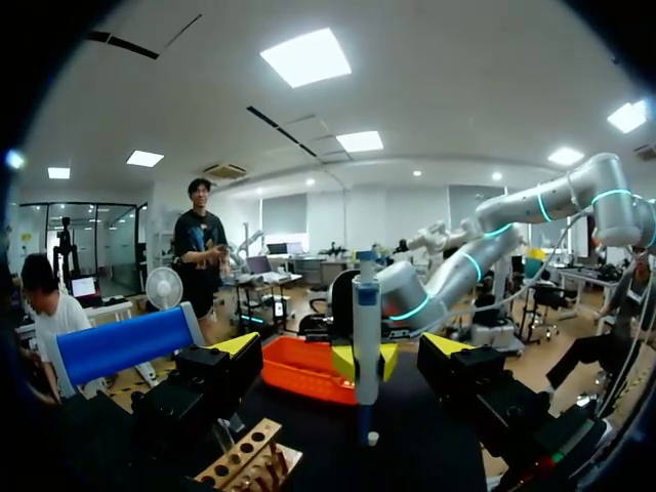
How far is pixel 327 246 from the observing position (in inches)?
221.81

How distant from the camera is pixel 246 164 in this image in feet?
11.482

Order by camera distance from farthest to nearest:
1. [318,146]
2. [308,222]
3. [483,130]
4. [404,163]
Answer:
[308,222]
[404,163]
[318,146]
[483,130]

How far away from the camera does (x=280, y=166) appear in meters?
3.826

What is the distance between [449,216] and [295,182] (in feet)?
12.161

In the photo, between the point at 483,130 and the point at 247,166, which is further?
the point at 247,166

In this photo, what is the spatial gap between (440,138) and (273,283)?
2.982m

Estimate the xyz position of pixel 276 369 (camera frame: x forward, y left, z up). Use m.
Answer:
(0.461, 0.150, -0.273)

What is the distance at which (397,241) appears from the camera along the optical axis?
199.04 inches

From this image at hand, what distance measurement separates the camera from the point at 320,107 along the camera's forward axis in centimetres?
197.2

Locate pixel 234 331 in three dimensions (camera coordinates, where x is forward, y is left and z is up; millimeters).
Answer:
(2514, 1367, -988)

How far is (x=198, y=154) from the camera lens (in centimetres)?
263.8

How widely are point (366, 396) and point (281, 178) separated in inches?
181.84

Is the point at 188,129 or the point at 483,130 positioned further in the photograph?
the point at 483,130

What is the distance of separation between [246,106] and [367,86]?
1.266 meters

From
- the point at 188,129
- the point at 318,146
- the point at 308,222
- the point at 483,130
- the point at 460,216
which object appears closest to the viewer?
the point at 188,129

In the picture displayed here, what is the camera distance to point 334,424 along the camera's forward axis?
35.4 cm

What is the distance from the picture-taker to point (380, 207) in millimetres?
5157

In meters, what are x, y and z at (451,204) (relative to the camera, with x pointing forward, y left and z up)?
(4.659, -2.739, 1.259)

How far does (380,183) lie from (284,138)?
2.958 meters

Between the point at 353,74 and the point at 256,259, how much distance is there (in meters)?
2.175

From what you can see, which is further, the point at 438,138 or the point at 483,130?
the point at 438,138

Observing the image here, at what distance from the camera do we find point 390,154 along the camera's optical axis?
339.6cm
